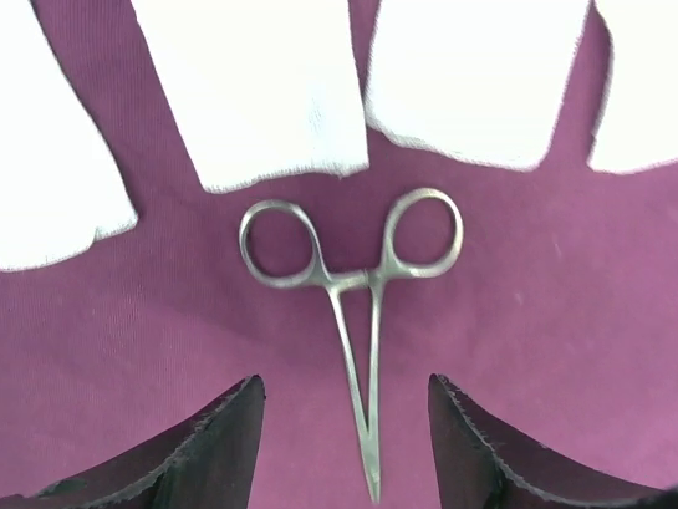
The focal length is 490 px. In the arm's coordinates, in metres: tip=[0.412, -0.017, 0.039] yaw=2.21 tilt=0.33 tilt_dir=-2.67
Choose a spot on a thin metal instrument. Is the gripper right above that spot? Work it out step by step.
Thin metal instrument: pixel (392, 268)
Spot straight below the gripper: (345, 341)
Gap right in the image ≈ 0.015 m
Gap up in the image ≈ 0.029 m
Image right, in the arm's axes = (cos(yaw), sin(yaw)) = (cos(2.21), sin(2.21)) = (-0.597, 0.803)
Image up, in the arm's axes = (-sin(yaw), cos(yaw)) = (-0.803, -0.597)
Move = gap right × image right + gap up × image up = 0.015 × (-0.597, 0.803) + 0.029 × (-0.803, -0.597) = (-0.032, -0.005) m
New position = tip + move = (0.412, -0.017) + (-0.032, -0.005) = (0.380, -0.022) m
Distance to move = √((-0.032)² + (-0.005)²) = 0.032 m
Lined up (within 0.02 m)? 0.032 ≥ 0.02, so no
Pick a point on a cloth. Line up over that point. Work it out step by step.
Cloth: pixel (261, 90)
Spot straight below the gripper: (345, 341)
Gap right in the image ≈ -0.021 m
Gap up in the image ≈ 0.081 m
Image right, in the arm's axes = (cos(yaw), sin(yaw)) = (cos(2.21), sin(2.21)) = (-0.597, 0.803)
Image up, in the arm's axes = (-sin(yaw), cos(yaw)) = (-0.803, -0.597)
Move = gap right × image right + gap up × image up = -0.021 × (-0.597, 0.803) + 0.081 × (-0.803, -0.597) = (-0.053, -0.065) m
New position = tip + move = (0.412, -0.017) + (-0.053, -0.065) = (0.359, -0.082) m
Distance to move = √((-0.053)² + (-0.065)²) = 0.084 m
Already lined up (within 0.02 m)? 0.084 ≥ 0.02, so no
